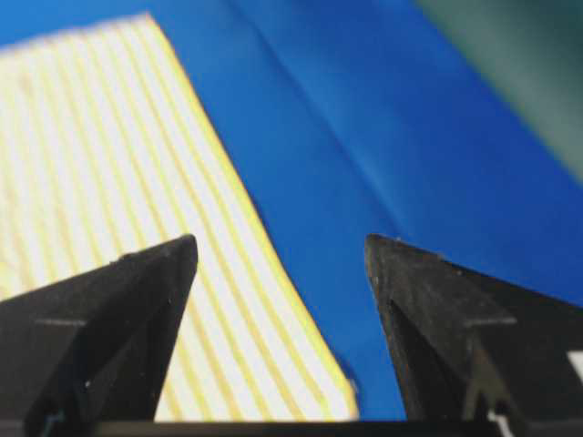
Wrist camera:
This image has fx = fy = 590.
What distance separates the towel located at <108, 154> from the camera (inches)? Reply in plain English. Along the camera's viewing axis, the towel located at <108, 154> is 16.3 in out.
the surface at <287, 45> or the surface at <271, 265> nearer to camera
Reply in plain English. From the camera's viewpoint, the closer of the surface at <287, 45> and the surface at <271, 265> is the surface at <271, 265>.
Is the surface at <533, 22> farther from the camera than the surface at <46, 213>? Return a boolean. True
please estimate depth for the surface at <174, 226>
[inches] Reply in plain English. The surface at <174, 226> appears at a camera distance of 14.8 in.
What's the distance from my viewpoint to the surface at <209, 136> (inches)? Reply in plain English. The range from the camera to the surface at <209, 136> is 16.6 in.
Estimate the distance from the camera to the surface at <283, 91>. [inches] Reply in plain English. The surface at <283, 91> lies at roughly 17.6 in from the camera.
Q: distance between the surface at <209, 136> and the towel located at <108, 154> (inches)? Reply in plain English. A straight line from the surface at <209, 136> to the towel located at <108, 154> would be 2.8 in long.
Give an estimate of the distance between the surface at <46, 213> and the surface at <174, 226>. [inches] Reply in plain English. The direct distance between the surface at <46, 213> and the surface at <174, 226> works out to 3.4 in.
